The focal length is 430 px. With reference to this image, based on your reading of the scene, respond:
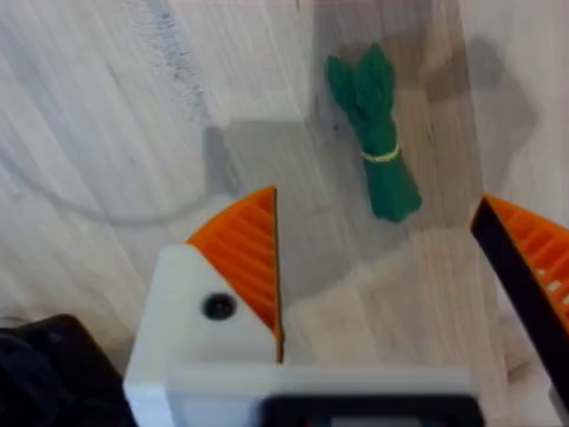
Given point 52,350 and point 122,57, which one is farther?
point 52,350

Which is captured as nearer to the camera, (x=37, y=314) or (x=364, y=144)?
(x=364, y=144)

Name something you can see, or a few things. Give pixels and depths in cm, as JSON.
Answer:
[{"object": "vegetable", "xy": [373, 147], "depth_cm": 24.4}]

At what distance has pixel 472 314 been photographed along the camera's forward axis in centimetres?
30.0

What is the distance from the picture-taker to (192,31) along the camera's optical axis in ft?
0.765

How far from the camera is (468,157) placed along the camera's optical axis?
0.261 m

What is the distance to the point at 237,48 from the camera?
0.777 feet

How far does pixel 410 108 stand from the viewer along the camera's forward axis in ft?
0.821

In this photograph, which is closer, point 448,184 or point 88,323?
point 448,184

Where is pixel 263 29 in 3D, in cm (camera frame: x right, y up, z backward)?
(-1.1, 9.9, -23.4)

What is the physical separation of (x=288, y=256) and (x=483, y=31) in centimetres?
16.9

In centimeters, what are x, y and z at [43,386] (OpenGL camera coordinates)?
(-17.3, -12.4, -30.3)

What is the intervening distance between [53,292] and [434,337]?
0.867 feet

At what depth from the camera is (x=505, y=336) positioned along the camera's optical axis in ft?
1.007

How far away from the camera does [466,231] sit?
0.913 feet

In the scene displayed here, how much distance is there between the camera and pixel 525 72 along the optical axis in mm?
246

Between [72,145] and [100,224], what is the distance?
0.169 ft

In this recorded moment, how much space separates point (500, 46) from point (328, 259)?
0.156 m
